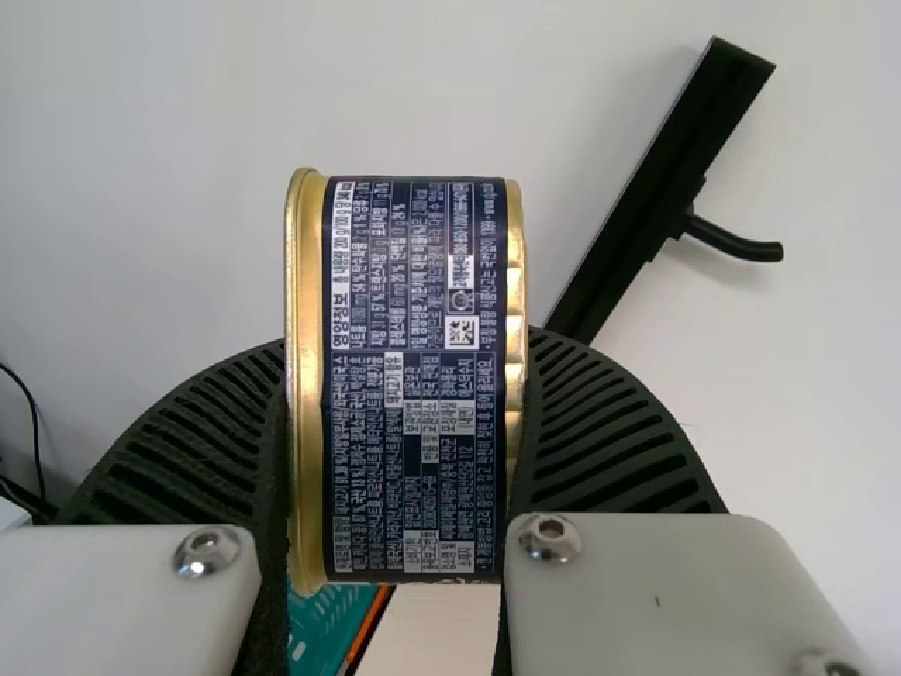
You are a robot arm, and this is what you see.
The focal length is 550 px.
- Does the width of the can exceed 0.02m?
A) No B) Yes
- B)
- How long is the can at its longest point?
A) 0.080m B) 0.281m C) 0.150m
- A)
